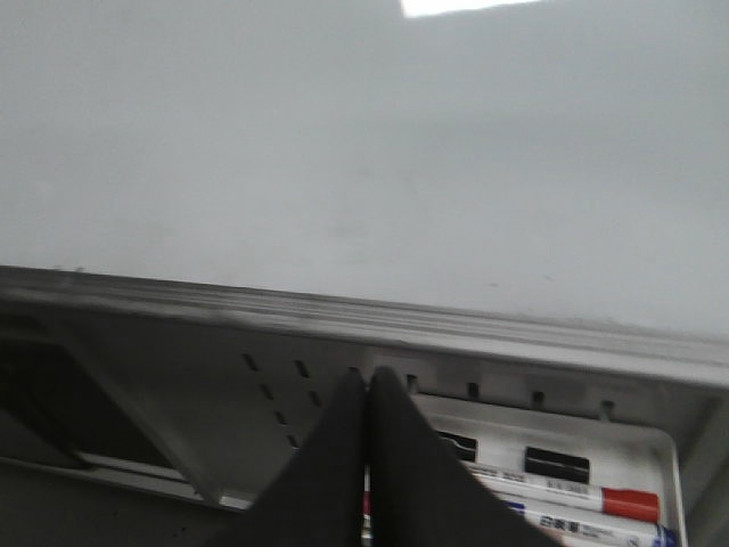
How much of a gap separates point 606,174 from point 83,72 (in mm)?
257

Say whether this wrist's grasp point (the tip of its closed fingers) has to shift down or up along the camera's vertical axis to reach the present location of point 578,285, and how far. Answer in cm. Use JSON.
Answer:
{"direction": "up", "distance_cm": 2.2}

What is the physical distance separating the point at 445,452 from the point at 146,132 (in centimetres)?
25.1

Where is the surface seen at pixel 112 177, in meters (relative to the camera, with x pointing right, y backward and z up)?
(-0.131, -0.286, 0.043)

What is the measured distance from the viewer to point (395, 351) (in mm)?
259

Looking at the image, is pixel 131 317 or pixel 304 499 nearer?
pixel 304 499

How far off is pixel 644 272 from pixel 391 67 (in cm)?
14.0

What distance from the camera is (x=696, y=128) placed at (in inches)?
8.82

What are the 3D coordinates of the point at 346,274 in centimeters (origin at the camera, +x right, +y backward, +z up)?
(-1.0, -25.9, -0.6)

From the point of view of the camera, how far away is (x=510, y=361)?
9.44 inches

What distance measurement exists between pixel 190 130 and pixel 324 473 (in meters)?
0.235

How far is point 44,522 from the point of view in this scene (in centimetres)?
114.7

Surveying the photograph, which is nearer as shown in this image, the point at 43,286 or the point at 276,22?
the point at 276,22

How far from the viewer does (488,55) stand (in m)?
0.244

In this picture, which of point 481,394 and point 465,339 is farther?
point 481,394

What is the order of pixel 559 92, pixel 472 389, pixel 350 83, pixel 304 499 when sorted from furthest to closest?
pixel 472 389 > pixel 350 83 > pixel 559 92 > pixel 304 499

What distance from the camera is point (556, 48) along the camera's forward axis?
237mm

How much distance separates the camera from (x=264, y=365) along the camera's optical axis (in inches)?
15.81

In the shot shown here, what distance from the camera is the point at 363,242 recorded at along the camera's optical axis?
257 millimetres

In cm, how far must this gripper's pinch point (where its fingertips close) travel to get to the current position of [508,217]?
14.8

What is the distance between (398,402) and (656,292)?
0.172 metres

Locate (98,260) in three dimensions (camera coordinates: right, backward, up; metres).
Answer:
(-0.139, -0.288, 0.001)

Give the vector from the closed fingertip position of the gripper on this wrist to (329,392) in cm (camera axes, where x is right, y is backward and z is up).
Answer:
(-3.0, -29.8, -6.6)

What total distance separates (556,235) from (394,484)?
7.25 inches

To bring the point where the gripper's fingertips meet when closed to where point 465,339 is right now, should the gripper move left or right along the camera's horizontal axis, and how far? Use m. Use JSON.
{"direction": "right", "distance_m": 0.041}

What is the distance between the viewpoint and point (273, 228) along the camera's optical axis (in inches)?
10.51

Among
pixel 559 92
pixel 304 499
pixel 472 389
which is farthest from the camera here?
pixel 472 389
